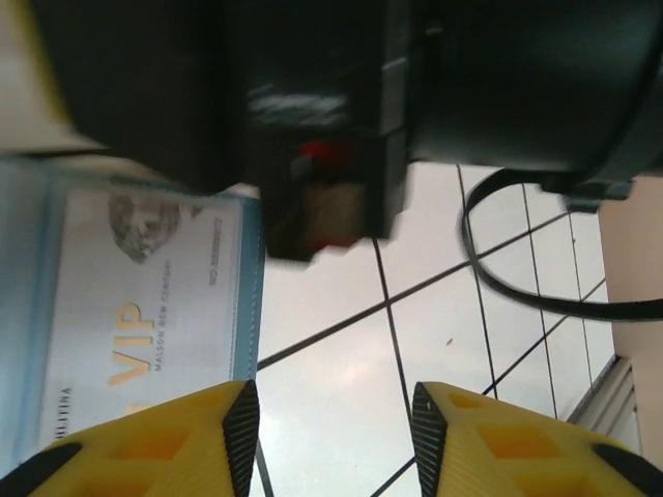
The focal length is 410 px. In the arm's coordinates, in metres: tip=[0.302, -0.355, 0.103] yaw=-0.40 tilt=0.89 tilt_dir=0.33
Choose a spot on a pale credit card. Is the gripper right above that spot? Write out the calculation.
Pale credit card: pixel (145, 301)
Where the gripper would land: (179, 352)
Offset right in the image ≈ -0.014 m
Offset up in the image ≈ 0.020 m
Image right, in the arm's axes = (cos(yaw), sin(yaw)) = (cos(-0.40), sin(-0.40)) = (0.921, -0.389)
Image up, in the arm's axes = (-sin(yaw), cos(yaw)) = (0.389, 0.921)
Move = offset right × image right + offset up × image up = -0.014 × (0.921, -0.389) + 0.020 × (0.389, 0.921) = (-0.005, 0.024) m
Goal = tip + move = (0.302, -0.355) + (-0.005, 0.024) = (0.297, -0.331) m
Distance to move = √((-0.005)² + 0.024²) = 0.025 m
Lined up (within 0.02 m)? 0.025 ≥ 0.02, so no
